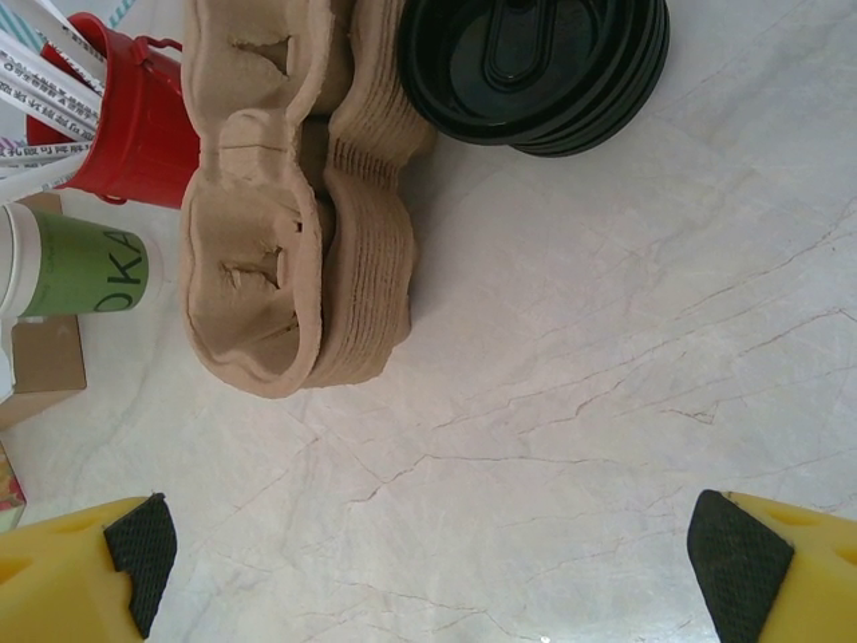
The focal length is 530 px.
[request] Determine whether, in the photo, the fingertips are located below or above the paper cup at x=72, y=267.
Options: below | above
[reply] below
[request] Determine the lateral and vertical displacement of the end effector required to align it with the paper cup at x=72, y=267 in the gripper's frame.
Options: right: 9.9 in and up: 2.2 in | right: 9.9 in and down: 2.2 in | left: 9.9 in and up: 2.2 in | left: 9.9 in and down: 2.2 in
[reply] left: 9.9 in and down: 2.2 in
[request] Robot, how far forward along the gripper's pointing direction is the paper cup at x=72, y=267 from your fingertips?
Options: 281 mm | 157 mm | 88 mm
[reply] 281 mm
